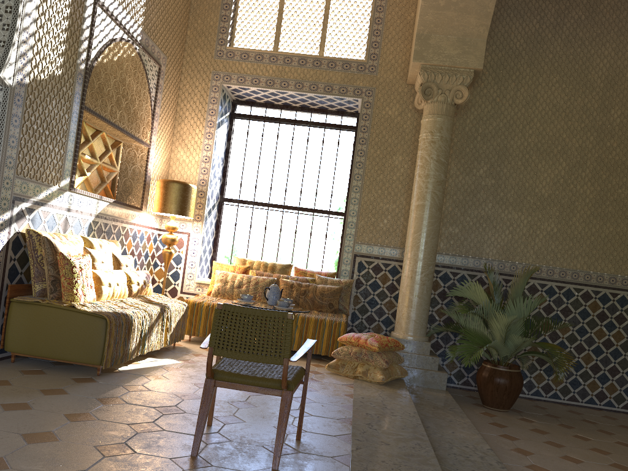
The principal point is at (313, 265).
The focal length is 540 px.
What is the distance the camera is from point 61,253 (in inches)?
250

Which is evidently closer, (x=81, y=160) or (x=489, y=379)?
(x=81, y=160)

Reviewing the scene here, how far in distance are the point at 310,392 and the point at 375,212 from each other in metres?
4.69

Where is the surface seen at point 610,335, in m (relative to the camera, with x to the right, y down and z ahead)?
(5.56, 1.31, 10.18)

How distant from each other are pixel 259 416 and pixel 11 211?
12.2 ft

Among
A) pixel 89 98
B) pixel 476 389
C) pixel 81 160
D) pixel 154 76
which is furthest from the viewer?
pixel 476 389

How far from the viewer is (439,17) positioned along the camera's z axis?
30.3 feet

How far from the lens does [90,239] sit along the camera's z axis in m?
7.79

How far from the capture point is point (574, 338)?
33.6 ft

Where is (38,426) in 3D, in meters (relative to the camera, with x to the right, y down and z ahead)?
(-2.24, 1.31, 4.42)

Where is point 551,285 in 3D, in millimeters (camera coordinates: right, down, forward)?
(4499, 372, 10280)

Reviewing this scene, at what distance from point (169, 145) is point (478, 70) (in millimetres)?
5970

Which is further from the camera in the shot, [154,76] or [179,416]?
[154,76]

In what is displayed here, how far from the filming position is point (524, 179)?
10.3 metres

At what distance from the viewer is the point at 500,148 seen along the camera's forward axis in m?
10.4

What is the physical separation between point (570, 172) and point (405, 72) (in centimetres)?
368

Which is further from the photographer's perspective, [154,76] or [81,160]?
[154,76]

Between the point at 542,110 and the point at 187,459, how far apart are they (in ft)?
30.5

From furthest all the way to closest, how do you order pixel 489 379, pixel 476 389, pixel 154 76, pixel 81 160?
pixel 476 389, pixel 154 76, pixel 489 379, pixel 81 160

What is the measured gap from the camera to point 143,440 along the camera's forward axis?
4.42m

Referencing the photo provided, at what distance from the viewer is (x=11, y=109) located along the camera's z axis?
19.8 ft

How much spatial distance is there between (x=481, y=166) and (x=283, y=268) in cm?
429

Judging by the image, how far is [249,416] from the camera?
18.0 feet
